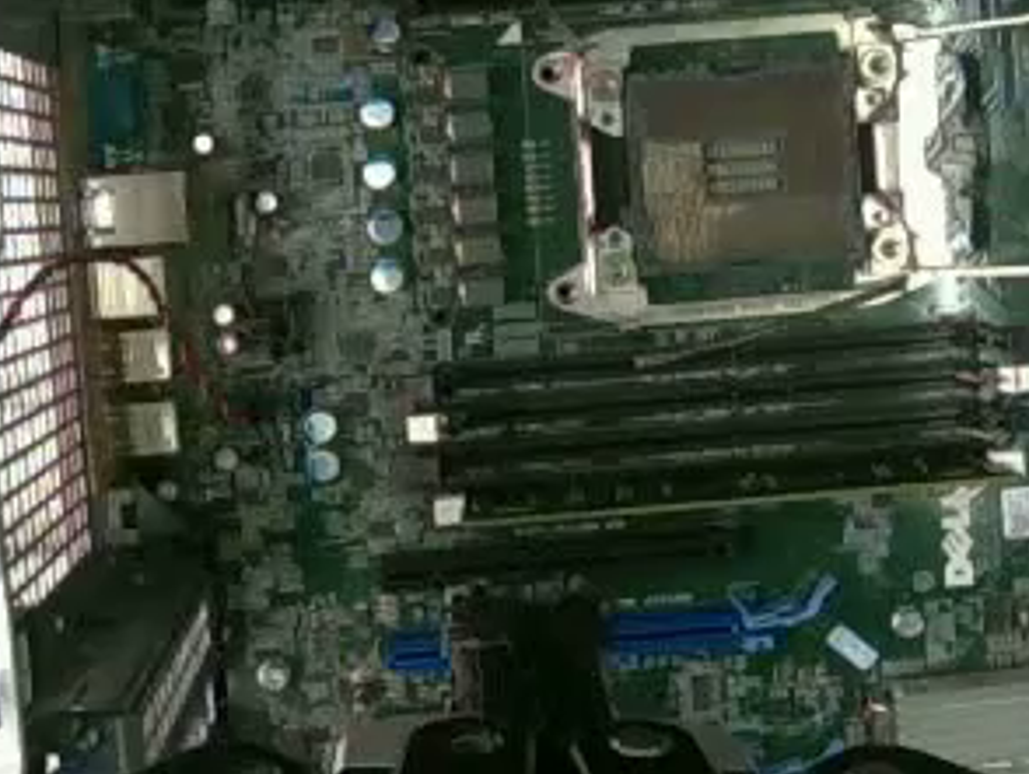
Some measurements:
The processor chip at 743,159 is approximately 57 mm in width.
The estimated depth of the processor chip at 743,159 from the camera is 349 mm.
The distance of the motherboard at 736,229 from the processor chip at 743,159 is about 18 mm.
